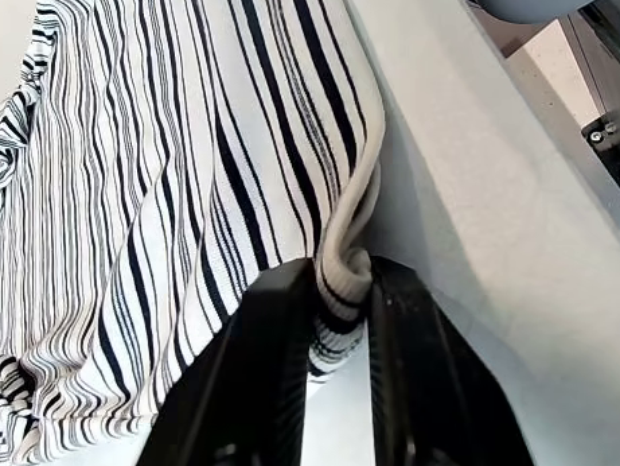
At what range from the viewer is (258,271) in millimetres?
115

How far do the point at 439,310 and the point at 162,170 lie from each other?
5.37 inches

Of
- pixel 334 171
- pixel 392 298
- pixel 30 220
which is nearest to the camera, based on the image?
pixel 392 298

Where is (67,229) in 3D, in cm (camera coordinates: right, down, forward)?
(-13.3, -0.1, 24.3)

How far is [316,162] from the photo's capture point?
0.112 metres

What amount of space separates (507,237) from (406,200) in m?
0.025

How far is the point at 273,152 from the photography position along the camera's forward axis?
123mm

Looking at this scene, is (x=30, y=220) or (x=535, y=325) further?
(x=30, y=220)

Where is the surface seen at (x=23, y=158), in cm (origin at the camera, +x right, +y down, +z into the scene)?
(-21.7, -5.6, 34.0)

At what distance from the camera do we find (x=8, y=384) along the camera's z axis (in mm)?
247

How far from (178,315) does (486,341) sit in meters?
0.098

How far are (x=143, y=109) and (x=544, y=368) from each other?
0.632ft

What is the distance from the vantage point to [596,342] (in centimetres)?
7.6

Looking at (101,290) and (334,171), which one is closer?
(334,171)

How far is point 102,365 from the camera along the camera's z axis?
0.192m

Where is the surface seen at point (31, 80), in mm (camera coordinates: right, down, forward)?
(-209, -115, 340)

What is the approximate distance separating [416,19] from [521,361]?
0.098 metres

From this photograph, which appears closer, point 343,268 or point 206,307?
point 343,268

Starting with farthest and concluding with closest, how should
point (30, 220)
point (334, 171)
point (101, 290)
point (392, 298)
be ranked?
point (30, 220) → point (101, 290) → point (334, 171) → point (392, 298)

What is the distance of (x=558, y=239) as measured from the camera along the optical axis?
8.1 cm

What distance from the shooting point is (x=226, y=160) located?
13.7 cm

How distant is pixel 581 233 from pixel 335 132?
0.064 metres

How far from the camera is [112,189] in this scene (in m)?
0.206
